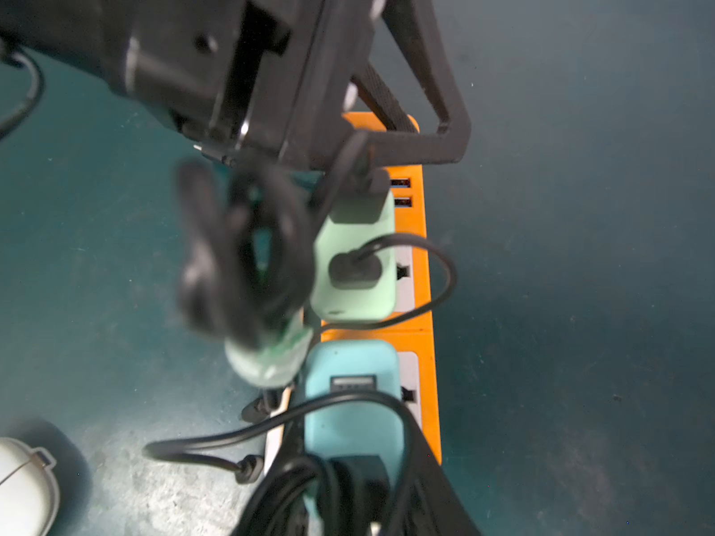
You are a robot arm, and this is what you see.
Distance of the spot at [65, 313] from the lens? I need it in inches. Its depth is about 6.5 inches.
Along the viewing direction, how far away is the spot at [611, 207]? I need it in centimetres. Approximately 18.3 centimetres.
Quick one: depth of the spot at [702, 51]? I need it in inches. The depth is 8.2 inches.
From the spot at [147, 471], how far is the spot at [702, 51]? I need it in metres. Just about 0.417 metres.
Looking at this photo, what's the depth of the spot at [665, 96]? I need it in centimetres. It's 20.0 centimetres away.
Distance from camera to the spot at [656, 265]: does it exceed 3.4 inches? Yes
